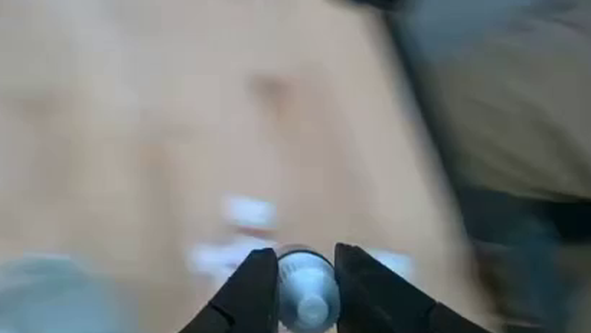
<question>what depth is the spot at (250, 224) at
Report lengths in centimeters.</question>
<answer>Around 29.3 cm.</answer>
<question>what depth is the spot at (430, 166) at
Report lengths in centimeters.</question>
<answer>Around 30.4 cm.</answer>
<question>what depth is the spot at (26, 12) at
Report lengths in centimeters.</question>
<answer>Around 33.0 cm.</answer>
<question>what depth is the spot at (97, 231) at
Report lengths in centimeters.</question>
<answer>Around 29.1 cm.</answer>
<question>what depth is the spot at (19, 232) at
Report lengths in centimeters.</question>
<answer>Around 28.9 cm.</answer>
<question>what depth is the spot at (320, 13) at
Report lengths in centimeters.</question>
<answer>Around 32.9 cm.</answer>
